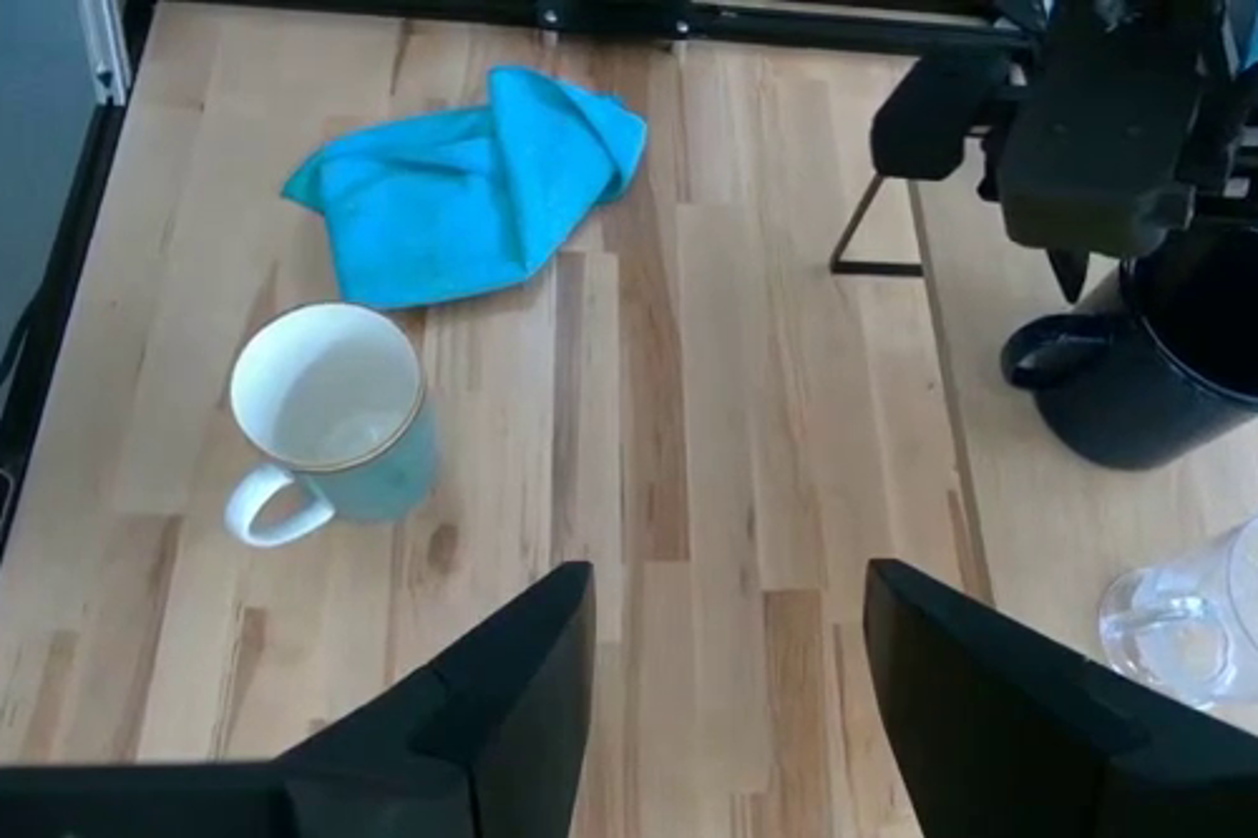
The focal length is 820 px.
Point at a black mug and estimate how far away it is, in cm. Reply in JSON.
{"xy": [1203, 343], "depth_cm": 39.3}
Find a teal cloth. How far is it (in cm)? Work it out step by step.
Location: (454, 192)
Edges: (332, 253), (637, 116)
Size in pixels = √((637 - 332)² + (253 - 116)²) = 334 px
Real size ≈ 24.7 cm
Distance = focal length · real size / size in pixels = 820 · 24.7 / 334 = 60.6 cm
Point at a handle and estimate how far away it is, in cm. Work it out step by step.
Location: (1052, 348)
Edges: (1002, 352), (1095, 352)
Size in pixels = 1095 - 1002 = 93 px
Real size ≈ 4.2 cm
Distance = focal length · real size / size in pixels = 820 · 4.2 / 93 = 37.0 cm
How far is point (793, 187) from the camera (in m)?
0.65
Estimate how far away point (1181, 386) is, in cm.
33.2
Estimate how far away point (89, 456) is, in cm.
50.0
